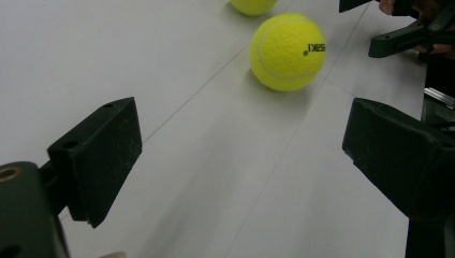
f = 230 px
Depth of the tennis ball seen at (288, 42) from the viewer?
~17.9cm.
Teleop here, how wide is the tennis ball seen at (288, 42) so I can set the jaws?
~6.0cm.
